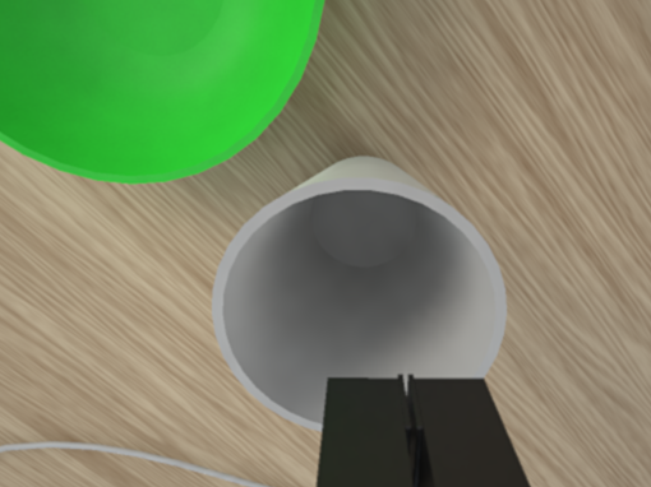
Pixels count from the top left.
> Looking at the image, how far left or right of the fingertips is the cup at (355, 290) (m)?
Left 0.011m.
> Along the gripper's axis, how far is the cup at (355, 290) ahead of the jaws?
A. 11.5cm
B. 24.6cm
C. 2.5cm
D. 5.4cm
A
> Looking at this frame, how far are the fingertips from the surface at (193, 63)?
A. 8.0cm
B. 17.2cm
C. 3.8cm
B
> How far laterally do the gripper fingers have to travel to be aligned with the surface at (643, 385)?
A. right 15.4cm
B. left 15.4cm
A
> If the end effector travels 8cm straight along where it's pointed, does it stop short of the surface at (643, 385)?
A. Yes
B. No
A
